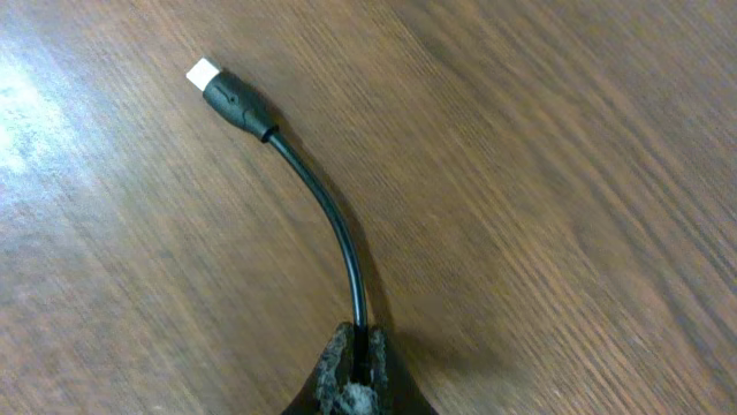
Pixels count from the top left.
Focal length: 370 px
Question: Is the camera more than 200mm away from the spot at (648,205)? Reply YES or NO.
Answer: NO

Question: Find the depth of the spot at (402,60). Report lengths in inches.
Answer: 4.3

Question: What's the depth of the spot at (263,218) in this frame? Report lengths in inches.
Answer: 4.0

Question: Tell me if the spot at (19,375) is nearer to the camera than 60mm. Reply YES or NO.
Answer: NO

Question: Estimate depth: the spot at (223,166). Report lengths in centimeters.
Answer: 10.2

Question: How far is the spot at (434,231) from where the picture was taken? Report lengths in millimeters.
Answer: 104

